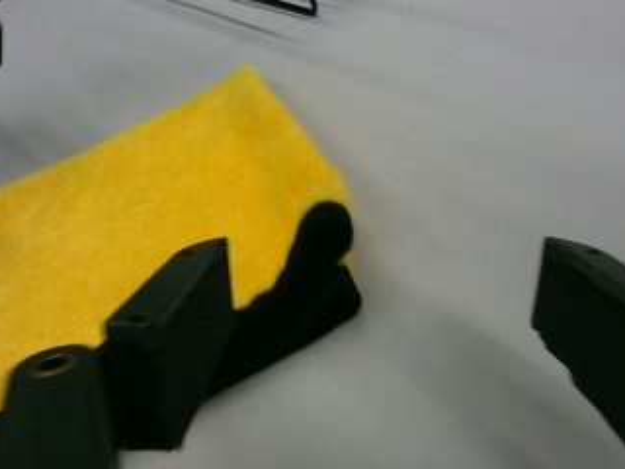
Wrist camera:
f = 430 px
1. What is the distance between the camera and the spot at [540, 235]?
147 millimeters
2. What's the camera's distance to the spot at [448, 401]?
125 millimeters
3. Check whether the distance from the camera to the spot at [538, 32] is below 100 millimeters.
no
